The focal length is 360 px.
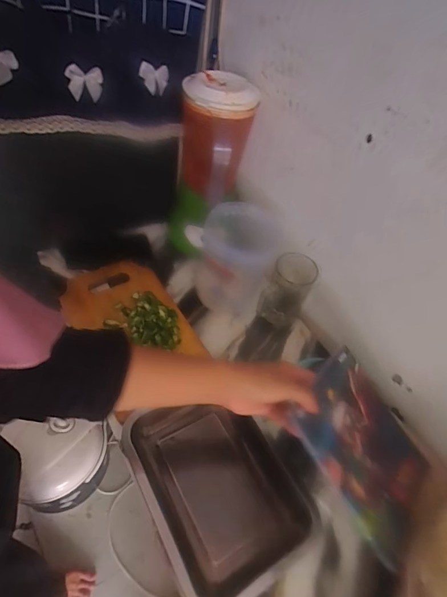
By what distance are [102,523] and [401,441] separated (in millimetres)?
941

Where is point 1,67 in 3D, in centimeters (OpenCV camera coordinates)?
(-28.1, -29.3, 46.3)

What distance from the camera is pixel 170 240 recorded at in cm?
76.9

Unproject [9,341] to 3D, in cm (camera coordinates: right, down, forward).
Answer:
(-13.5, 2.7, 22.9)

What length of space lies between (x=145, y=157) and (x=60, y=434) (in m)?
0.727

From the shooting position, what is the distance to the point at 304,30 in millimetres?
647

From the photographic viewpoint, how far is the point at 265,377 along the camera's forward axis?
0.413 metres

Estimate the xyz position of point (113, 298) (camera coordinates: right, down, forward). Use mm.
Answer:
(-194, 1, 642)

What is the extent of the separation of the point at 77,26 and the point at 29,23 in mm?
65

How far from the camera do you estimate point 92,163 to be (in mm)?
700

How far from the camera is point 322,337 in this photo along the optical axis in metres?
0.669

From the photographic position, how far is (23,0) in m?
0.450

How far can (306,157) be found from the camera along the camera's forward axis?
0.632 metres

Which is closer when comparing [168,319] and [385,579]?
[385,579]

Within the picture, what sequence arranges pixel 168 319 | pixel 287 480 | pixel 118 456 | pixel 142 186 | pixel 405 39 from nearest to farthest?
pixel 405 39, pixel 287 480, pixel 168 319, pixel 142 186, pixel 118 456

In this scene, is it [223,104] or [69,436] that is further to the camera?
[69,436]

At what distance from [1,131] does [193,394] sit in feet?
1.601

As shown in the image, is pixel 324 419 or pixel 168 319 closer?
pixel 324 419

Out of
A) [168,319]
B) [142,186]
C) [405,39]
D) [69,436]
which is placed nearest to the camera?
[405,39]

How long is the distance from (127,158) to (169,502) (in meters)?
0.580

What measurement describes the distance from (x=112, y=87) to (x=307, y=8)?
33.8 centimetres

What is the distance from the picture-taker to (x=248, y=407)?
42.4 centimetres

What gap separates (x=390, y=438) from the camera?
0.489 meters
